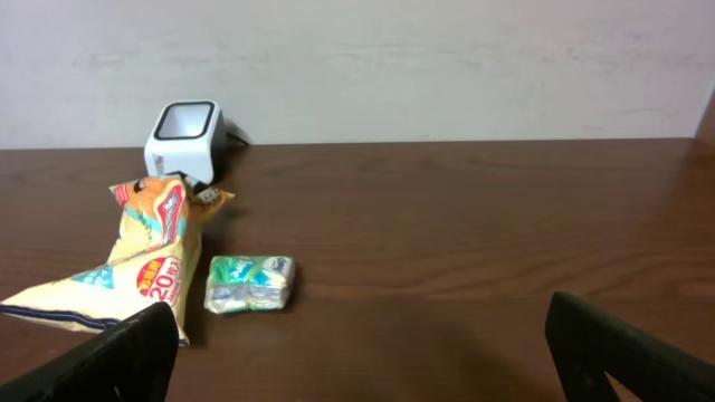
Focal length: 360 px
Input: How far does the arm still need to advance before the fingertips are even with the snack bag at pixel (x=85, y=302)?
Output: About 0.131 meters.
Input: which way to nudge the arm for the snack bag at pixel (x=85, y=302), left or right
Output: Left.
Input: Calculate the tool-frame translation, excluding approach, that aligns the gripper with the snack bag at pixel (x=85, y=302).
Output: 0.194 meters left, 0.103 meters down.
